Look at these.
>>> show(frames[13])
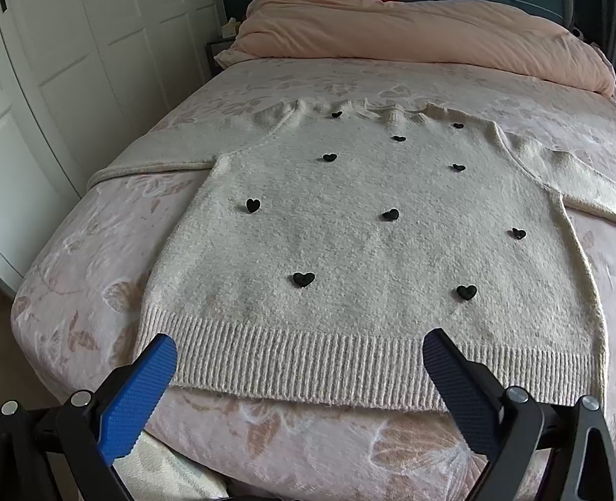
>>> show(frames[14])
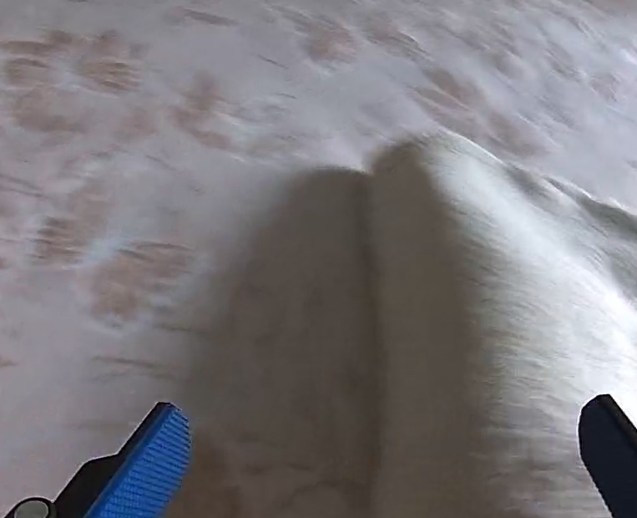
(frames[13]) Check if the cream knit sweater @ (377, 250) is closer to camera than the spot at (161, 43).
Yes

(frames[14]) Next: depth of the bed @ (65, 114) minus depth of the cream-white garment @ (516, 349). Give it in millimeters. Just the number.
126

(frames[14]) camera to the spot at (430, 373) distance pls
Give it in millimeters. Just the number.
217

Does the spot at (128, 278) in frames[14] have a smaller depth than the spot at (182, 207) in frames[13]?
Yes

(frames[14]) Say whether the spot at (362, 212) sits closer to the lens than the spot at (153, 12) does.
Yes

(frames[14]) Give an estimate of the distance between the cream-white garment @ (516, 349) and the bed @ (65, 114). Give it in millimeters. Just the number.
329

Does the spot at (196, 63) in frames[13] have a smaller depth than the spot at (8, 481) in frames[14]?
No

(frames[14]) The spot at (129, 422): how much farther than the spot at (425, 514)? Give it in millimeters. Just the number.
41

